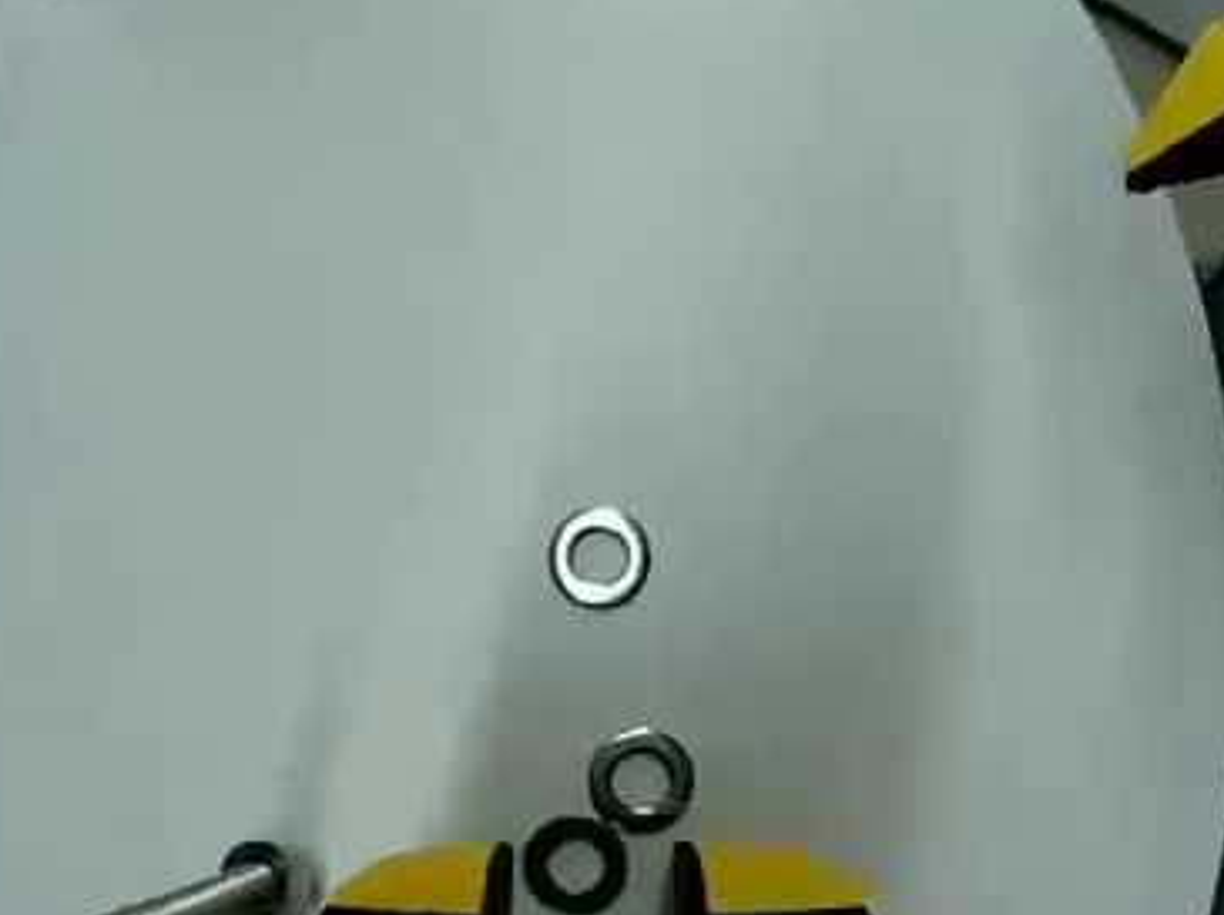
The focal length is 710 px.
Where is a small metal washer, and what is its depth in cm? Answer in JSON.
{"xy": [595, 521], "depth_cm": 13.8}
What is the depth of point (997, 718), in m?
0.126
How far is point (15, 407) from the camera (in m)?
0.152
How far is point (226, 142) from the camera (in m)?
0.172
